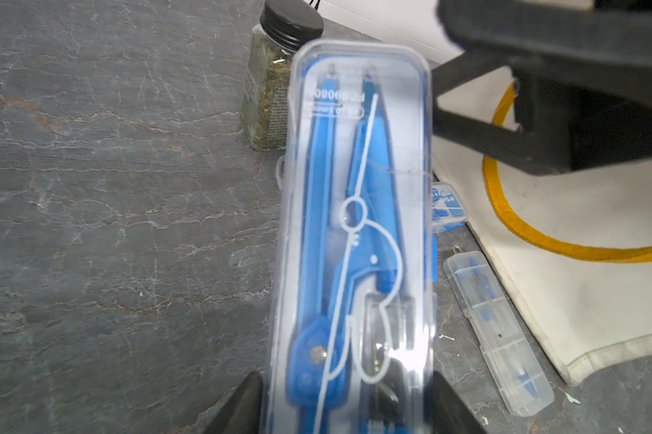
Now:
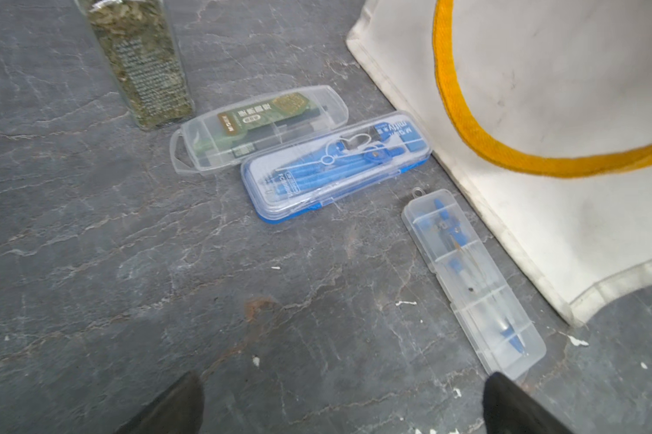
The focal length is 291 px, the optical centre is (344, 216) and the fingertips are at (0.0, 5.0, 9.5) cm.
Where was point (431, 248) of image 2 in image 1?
[467, 296]
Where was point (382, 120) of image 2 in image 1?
[433, 186]
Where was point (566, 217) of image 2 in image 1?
[567, 293]
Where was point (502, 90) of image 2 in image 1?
[527, 187]
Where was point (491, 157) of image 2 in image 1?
[519, 233]
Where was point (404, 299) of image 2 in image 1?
[445, 333]
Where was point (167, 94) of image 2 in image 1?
[284, 128]
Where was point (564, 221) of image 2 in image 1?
[565, 296]
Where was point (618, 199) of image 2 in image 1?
[608, 287]
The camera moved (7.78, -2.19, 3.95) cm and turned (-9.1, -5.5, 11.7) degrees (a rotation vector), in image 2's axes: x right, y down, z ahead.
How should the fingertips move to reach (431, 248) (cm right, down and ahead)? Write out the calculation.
In image 1: (467, 296)
Lens distortion: small
Corrected for the turn = (467, 296) rotated by (9.1, 5.5, -11.7) degrees = (507, 221)
Shift in x = 507 - 431 = 76 px
Pixels from centre = 507 - 344 = 163 px
Depth = (focal length * move right - pixels from centre * move ahead) / shift = (291 * 7.78 - 163 * 3.95) / 76 = (2263.98 - 643.85) / 76 = 1620.13 / 76 = 21.3 cm
Right of the camera: about 6.3 cm
Down from the camera: about 2.2 cm
From the fingertips = (right, down, depth) - fingertips = (6.3, 2.2, 21.3) - (0.0, 5.0, 9.5) = (6.3, -2.8, 11.8) cm
Would the fingertips close on that exact spot? no
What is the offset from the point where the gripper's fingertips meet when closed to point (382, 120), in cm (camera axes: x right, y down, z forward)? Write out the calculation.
In image 1: (433, 186)
Lens distortion: small
Corrected for the turn = (433, 186) rotated by (9.1, 5.5, -11.7) degrees = (455, 115)
Shift in x = 455 - 382 = 73 px
Pixels from centre = 455 - 344 = 111 px
Depth = (focal length * move right - pixels from centre * move ahead) / shift = (291 * 7.78 - 111 * 3.95) / 73 = (2263.98 - 438.45) / 73 = 1825.53 / 73 = 25.0 cm
Right of the camera: about 3.2 cm
Down from the camera: about -7.7 cm
From the fingertips = (right, down, depth) - fingertips = (3.2, -7.7, 25.0) - (0.0, 5.0, 9.5) = (3.2, -12.7, 15.5) cm
Would the fingertips close on that exact spot? no
